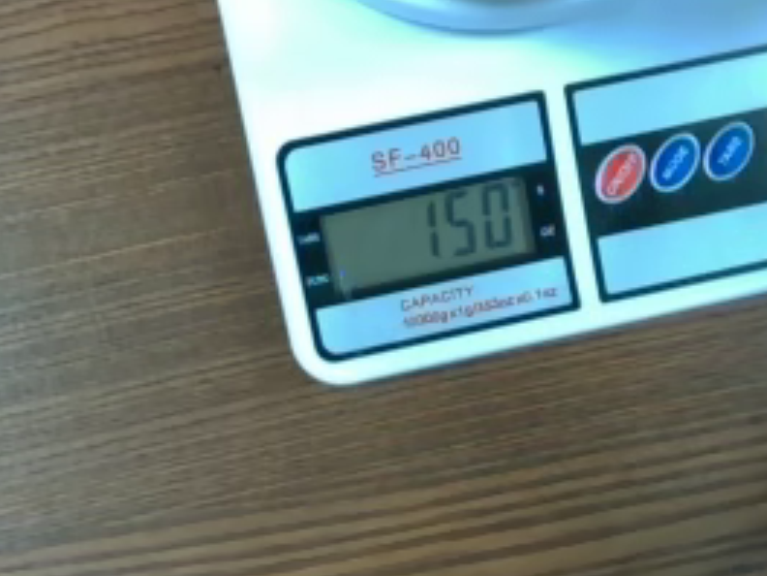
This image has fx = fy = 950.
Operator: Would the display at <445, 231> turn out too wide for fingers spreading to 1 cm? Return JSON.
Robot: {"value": true}
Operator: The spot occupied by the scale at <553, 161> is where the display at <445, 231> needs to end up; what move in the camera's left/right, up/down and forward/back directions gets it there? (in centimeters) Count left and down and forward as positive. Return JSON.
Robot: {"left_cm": -3, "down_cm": -2, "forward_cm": 0}
